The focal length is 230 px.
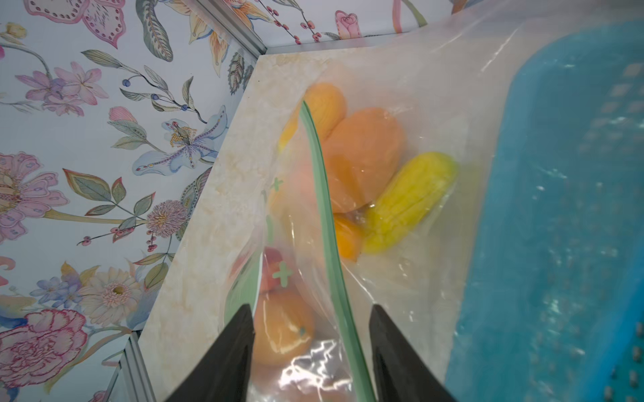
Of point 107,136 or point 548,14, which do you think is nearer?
point 548,14

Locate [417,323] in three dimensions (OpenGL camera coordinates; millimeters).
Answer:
(104, -124, -228)

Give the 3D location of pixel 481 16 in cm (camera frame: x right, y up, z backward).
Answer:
(19.6, 19.2, -26.3)

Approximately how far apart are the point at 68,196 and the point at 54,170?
1.87 inches

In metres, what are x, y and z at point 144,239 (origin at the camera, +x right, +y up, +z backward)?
(-0.398, -0.103, -0.525)

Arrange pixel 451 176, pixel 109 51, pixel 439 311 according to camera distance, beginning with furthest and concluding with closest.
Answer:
pixel 109 51
pixel 439 311
pixel 451 176

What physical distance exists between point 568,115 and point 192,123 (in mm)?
595

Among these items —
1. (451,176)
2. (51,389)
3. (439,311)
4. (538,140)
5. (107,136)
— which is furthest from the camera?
(51,389)

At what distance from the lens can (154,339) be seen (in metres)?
0.492

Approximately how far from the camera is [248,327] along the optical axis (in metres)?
0.091

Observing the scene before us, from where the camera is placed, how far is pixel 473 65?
25.4 centimetres

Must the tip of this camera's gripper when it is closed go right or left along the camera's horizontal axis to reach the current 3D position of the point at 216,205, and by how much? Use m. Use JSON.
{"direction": "left", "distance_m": 0.211}

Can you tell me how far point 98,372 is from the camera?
534mm

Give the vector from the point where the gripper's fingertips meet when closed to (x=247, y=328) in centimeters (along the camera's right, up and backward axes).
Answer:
(-2.8, -0.1, 0.5)

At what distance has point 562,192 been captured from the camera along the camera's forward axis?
0.112 m

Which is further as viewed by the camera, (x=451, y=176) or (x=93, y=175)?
(x=93, y=175)

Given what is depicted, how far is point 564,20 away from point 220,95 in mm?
582

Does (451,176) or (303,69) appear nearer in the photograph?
(451,176)

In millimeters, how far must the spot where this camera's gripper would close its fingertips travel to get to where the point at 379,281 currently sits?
184

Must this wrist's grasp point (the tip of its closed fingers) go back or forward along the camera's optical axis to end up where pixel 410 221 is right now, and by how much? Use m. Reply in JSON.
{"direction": "forward", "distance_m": 0.097}

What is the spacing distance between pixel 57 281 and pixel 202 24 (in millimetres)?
564

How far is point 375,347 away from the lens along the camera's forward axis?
0.088 metres

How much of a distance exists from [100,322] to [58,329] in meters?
0.065

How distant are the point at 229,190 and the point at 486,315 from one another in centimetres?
44.3

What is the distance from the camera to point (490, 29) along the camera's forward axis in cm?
25.3

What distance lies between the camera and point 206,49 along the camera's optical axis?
0.500 metres

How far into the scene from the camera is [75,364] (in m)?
0.496
